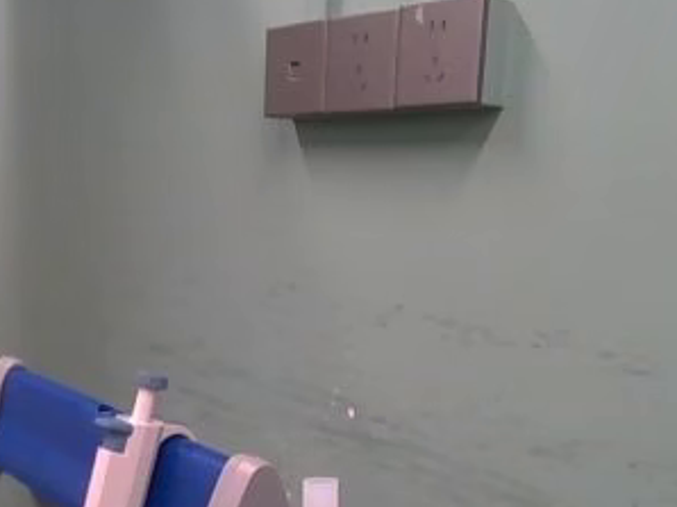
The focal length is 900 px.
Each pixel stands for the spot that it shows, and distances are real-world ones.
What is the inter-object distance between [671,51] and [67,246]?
2.851 ft

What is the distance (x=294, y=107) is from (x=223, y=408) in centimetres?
35.6

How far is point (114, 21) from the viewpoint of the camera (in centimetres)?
118.2

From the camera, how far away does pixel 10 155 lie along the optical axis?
1.391 m

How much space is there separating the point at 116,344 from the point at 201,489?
2.503 feet

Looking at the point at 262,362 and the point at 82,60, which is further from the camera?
the point at 82,60

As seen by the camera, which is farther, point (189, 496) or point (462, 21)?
point (462, 21)

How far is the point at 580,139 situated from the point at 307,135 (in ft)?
0.991

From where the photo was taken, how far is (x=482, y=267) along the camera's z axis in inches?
30.95

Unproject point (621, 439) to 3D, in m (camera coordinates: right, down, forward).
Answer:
(0.218, 0.145, 0.695)

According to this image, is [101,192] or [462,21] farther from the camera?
[101,192]

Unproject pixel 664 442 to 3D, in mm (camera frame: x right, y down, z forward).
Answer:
(242, 141, 672)

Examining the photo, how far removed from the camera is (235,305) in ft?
3.327

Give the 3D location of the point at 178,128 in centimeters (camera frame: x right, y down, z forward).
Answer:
(-19.2, -14.7, 108.5)

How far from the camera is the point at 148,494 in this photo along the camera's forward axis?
0.474 m

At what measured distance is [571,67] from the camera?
73.6 cm

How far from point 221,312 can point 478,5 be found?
454mm

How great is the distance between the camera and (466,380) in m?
0.794

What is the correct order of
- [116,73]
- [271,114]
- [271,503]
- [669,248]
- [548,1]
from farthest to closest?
[116,73] → [271,114] → [548,1] → [669,248] → [271,503]

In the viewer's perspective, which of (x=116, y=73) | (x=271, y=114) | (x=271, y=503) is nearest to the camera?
(x=271, y=503)

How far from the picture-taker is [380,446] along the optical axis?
86.2 centimetres

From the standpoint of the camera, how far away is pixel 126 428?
18.06 inches

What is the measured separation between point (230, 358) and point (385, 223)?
27.3 cm
